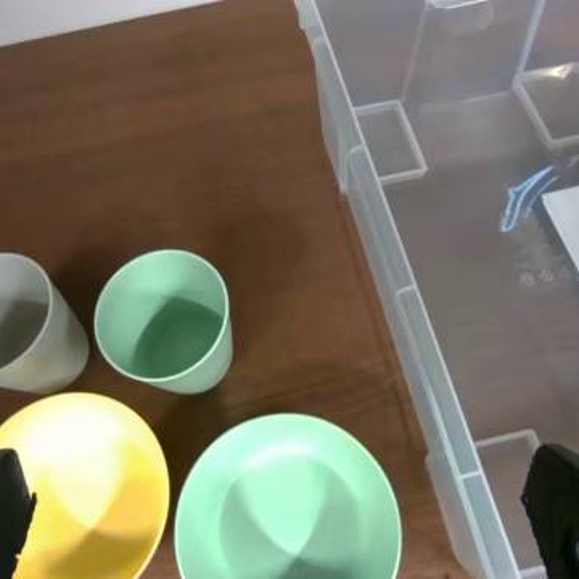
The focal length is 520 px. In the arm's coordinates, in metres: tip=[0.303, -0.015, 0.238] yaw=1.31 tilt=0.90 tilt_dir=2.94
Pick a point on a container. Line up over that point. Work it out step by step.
Container: pixel (562, 131)
Spot straight below the gripper: (309, 518)
Gap right in the picture ≈ 0.210 m
Gap up in the picture ≈ 0.291 m
Picture right, in the arm's axes = (cos(yaw), sin(yaw)) = (cos(1.31), sin(1.31)) = (0.258, 0.966)
Picture up, in the arm's axes = (-sin(yaw), cos(yaw)) = (-0.966, 0.258)
Move = gap right · picture right + gap up · picture up = 0.210 · (0.258, 0.966) + 0.291 · (-0.966, 0.258) = (-0.227, 0.278) m
Goal = tip + move = (0.303, -0.015) + (-0.227, 0.278) = (0.076, 0.263) m
Distance to move = √((-0.227)² + 0.278²) = 0.359 m
Lined up already (within 0.02 m)? 0.359 ≥ 0.02, so no
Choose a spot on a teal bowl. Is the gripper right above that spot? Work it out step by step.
Teal bowl: pixel (287, 504)
Spot straight below the gripper: (309, 518)
Gap right in the picture ≈ -0.014 m
Gap up in the picture ≈ 0.009 m
Picture right, in the arm's axes = (cos(yaw), sin(yaw)) = (cos(1.31), sin(1.31)) = (0.258, 0.966)
Picture up, in the arm's axes = (-sin(yaw), cos(yaw)) = (-0.966, 0.258)
Move = gap right · picture right + gap up · picture up = -0.014 · (0.258, 0.966) + 0.009 · (-0.966, 0.258) = (-0.012, -0.011) m
Goal = tip + move = (0.303, -0.015) + (-0.012, -0.011) = (0.291, -0.026) m
Distance to move = √((-0.012)² + (-0.011)²) = 0.016 m
Lined up (within 0.02 m)? 0.016 < 0.02, so yes
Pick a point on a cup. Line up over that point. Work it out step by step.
Cup: pixel (161, 307)
Spot straight below the gripper: (309, 518)
Gap right in the picture ≈ -0.097 m
Gap up in the picture ≈ 0.129 m
Picture right, in the arm's axes = (cos(yaw), sin(yaw)) = (cos(1.31), sin(1.31)) = (0.258, 0.966)
Picture up, in the arm's axes = (-sin(yaw), cos(yaw)) = (-0.966, 0.258)
Move = gap right · picture right + gap up · picture up = -0.097 · (0.258, 0.966) + 0.129 · (-0.966, 0.258) = (-0.150, -0.060) m
Goal = tip + move = (0.303, -0.015) + (-0.150, -0.060) = (0.153, -0.075) m
Distance to move = √((-0.150)² + (-0.060)²) = 0.162 m
Lined up already (within 0.02 m)? 0.162 ≥ 0.02, so no
